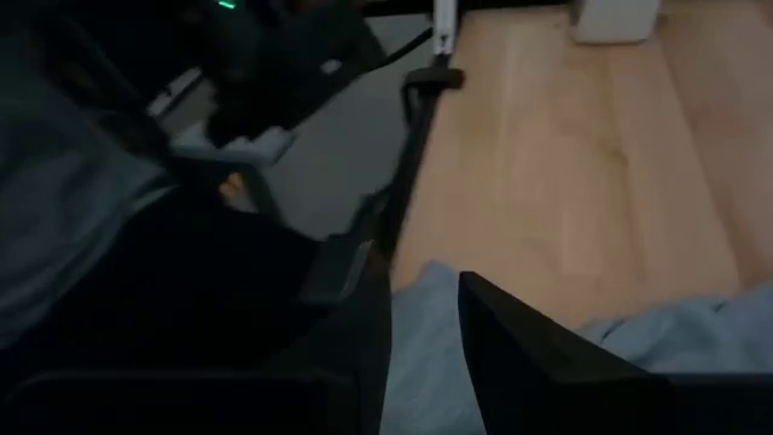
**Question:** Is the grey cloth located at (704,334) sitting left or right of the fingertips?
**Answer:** right

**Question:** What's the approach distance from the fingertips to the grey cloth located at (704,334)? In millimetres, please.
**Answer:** 66 mm

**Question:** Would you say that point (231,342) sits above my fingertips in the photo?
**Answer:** no

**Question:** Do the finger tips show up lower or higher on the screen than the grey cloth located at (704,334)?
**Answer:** higher

